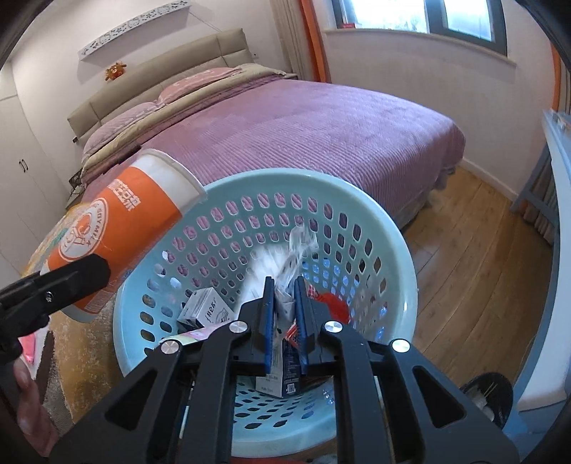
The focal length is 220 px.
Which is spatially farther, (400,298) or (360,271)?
(360,271)

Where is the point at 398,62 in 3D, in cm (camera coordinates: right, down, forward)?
(82.8, -123.5, 108.8)

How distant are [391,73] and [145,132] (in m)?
1.829

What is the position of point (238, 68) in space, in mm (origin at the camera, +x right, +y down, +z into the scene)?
(-369, -1292, 1362)

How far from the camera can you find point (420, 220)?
3.084 ft

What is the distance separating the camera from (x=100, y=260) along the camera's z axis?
8.6 cm

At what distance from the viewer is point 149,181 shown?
10.9cm

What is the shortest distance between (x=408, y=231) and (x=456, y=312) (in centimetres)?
44.6

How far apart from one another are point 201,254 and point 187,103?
4.705 ft

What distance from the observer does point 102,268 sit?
87mm

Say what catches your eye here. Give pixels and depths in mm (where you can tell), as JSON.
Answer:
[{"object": "cup", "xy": [135, 221], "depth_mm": 101}, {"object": "blurred clear plastic wrapper", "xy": [299, 243]}, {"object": "purple cover", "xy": [321, 135], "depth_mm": 621}, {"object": "carton", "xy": [285, 371]}, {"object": "red scrap", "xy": [335, 303]}, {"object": "small white box", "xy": [207, 310]}]

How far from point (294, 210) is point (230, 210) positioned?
7.8 centimetres

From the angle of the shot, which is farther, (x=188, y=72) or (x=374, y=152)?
(x=188, y=72)

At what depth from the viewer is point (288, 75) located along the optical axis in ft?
5.443

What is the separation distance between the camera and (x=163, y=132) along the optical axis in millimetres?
1151

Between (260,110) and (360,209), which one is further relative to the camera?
(260,110)

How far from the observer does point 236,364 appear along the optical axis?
0.063m

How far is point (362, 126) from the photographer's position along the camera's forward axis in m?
0.634
